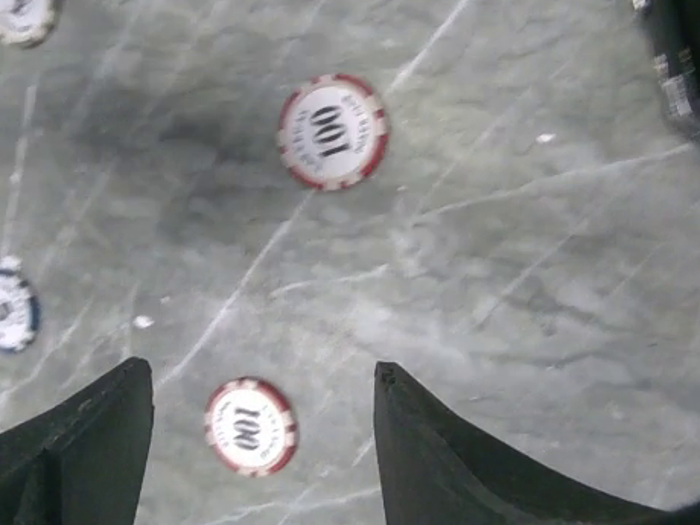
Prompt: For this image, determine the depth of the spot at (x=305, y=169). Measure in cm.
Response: About 23.9 cm.

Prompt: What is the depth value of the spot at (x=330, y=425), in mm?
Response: About 248 mm.

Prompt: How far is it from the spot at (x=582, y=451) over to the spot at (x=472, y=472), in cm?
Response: About 15.2 cm.

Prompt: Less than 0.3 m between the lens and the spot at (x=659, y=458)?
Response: Yes.

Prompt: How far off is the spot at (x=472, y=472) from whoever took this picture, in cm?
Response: About 8.4 cm.

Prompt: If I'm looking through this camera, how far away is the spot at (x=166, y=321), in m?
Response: About 0.270 m.

